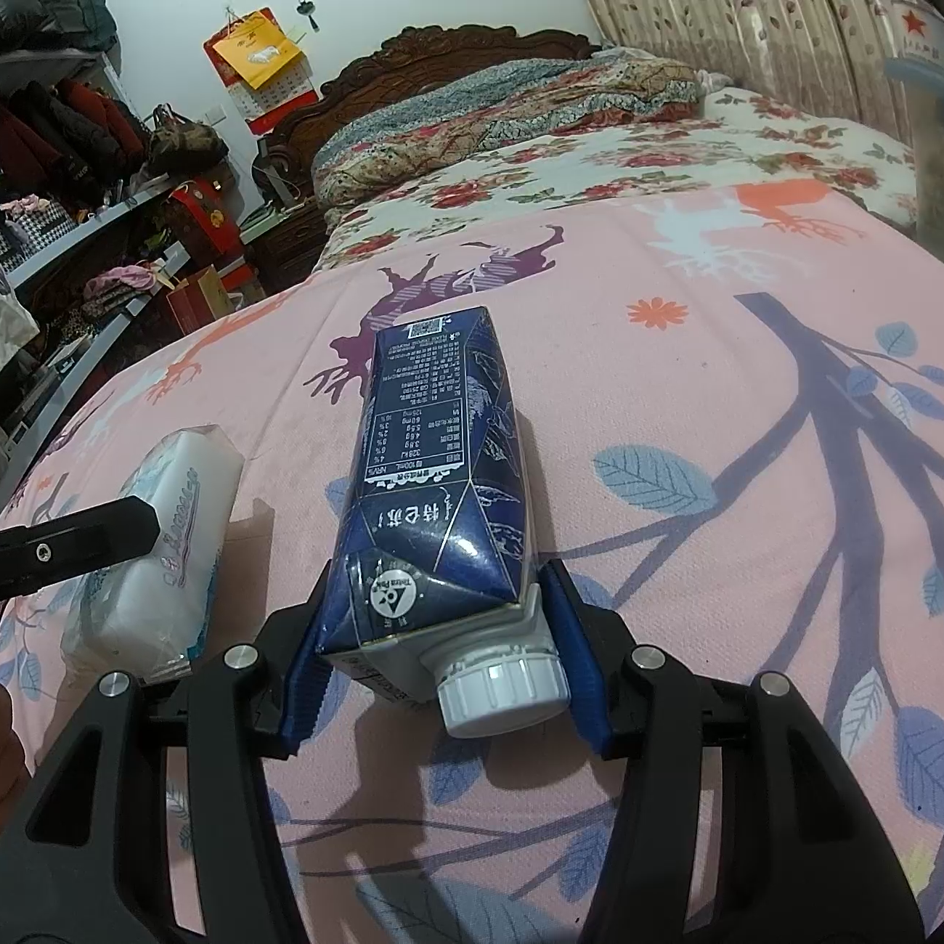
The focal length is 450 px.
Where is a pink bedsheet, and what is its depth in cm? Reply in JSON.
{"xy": [772, 424], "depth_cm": 13.5}
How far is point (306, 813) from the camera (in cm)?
10.2
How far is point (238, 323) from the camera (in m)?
0.460
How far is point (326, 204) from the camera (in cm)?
118.5
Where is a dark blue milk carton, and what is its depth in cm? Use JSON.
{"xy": [429, 611], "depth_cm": 8.2}
